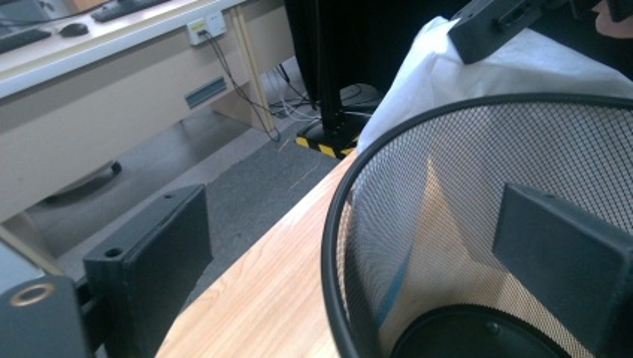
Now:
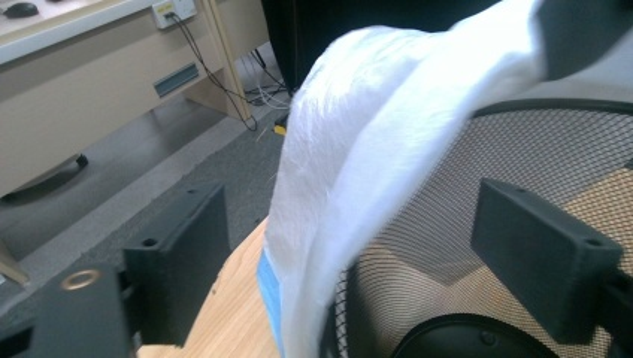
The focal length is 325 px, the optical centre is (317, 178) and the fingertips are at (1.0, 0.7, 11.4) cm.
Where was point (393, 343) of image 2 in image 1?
[398, 331]
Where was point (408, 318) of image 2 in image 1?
[415, 307]
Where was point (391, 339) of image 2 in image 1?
[396, 327]
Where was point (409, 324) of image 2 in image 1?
[415, 313]
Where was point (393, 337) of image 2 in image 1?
[398, 326]
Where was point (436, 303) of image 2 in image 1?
[445, 293]
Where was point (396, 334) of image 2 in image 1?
[401, 323]
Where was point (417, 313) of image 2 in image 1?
[424, 303]
